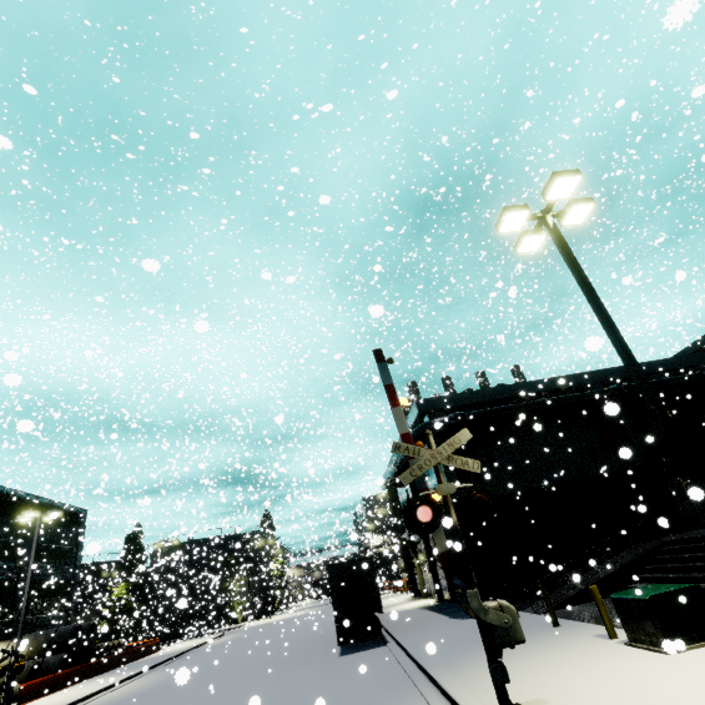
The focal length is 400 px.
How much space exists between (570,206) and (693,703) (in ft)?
32.7

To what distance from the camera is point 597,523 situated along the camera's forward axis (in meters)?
20.3

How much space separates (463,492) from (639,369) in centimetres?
439

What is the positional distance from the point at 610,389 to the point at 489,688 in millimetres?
19105

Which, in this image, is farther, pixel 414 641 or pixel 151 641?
pixel 151 641

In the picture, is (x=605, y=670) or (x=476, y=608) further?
(x=605, y=670)

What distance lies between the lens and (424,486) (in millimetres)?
8478

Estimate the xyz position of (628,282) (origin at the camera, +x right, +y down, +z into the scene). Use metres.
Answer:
(3.69, -0.90, 5.32)

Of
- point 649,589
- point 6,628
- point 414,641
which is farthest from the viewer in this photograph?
point 6,628

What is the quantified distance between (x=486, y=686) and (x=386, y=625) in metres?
14.6

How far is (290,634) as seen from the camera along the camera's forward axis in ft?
98.4

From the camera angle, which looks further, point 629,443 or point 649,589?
point 629,443

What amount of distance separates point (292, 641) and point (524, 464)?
18.7m

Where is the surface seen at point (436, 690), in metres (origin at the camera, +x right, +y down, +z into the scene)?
(2.06, 8.33, 9.47)

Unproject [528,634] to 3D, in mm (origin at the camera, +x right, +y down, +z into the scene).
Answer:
(5559, 8950, 12213)

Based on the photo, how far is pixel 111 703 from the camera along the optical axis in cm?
1777

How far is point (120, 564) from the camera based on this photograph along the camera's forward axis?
207 feet

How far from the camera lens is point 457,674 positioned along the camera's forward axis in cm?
969

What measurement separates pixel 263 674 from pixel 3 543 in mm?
30184

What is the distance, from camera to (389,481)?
31108mm

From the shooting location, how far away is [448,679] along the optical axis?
9302 mm

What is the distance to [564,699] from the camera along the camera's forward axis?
6854 mm

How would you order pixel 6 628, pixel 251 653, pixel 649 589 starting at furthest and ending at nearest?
pixel 6 628 > pixel 251 653 > pixel 649 589
